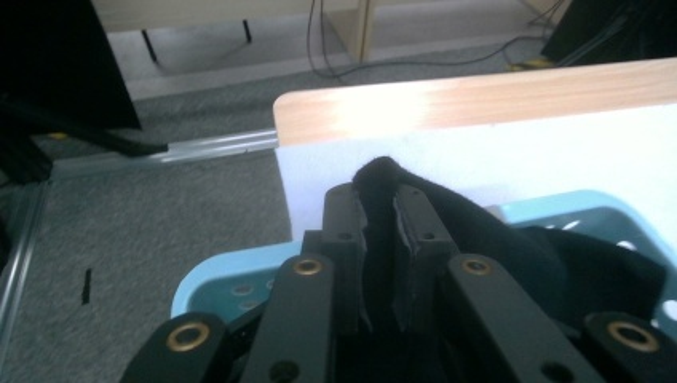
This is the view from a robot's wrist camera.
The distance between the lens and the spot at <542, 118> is 334 mm.
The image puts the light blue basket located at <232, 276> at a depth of 139 mm.
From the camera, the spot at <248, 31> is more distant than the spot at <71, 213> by 589 mm.
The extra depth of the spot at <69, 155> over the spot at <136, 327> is 283 mm.
